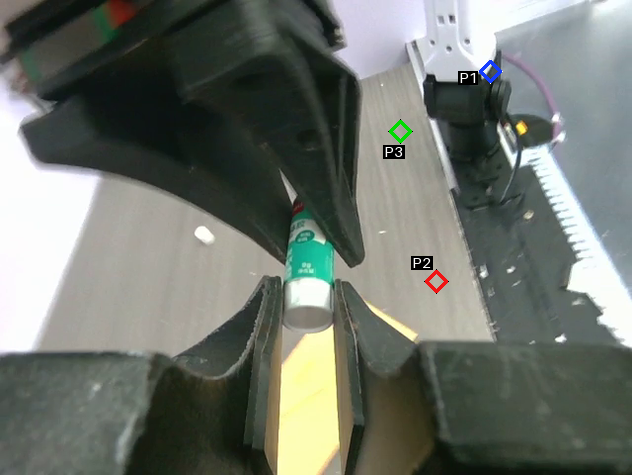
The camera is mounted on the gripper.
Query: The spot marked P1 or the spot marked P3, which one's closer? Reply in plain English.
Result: For the spot marked P3 versus the spot marked P1, closer to the camera is the spot marked P1.
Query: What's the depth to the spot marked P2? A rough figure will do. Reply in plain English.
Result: By my estimate, the spot marked P2 is 45 centimeters from the camera.
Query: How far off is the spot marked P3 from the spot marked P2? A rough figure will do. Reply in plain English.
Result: The spot marked P2 and the spot marked P3 are 27 centimeters apart.
